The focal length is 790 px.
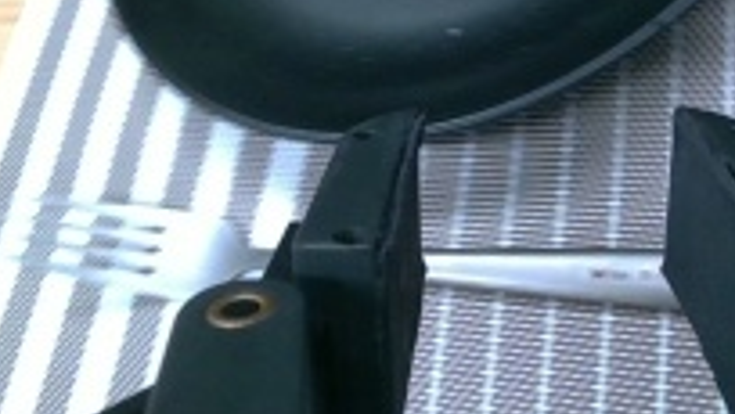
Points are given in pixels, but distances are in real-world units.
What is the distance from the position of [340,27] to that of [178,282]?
83 millimetres

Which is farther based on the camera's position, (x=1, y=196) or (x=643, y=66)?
(x=1, y=196)

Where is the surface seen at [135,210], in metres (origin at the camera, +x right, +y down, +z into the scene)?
(-0.067, 0.000, 0.243)

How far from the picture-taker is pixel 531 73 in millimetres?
174

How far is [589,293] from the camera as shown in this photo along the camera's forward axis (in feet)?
0.571

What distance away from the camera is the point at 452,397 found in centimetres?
18.5

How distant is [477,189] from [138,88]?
0.396 ft

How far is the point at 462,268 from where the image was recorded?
0.190 m

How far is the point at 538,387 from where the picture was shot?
0.581 feet

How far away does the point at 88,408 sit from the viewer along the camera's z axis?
9.04 inches

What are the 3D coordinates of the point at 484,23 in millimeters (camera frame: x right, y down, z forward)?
(31, -48, 198)

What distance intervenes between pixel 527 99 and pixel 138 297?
0.418 feet

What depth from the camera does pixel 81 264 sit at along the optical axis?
245 millimetres

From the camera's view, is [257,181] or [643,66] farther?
[257,181]

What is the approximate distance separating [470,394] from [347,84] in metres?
0.083

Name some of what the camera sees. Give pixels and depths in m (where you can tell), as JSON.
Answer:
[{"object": "fork handle", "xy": [567, 275], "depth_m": 0.176}, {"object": "thin silver metal fork", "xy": [261, 261]}]

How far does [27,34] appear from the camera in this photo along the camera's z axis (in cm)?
28.7
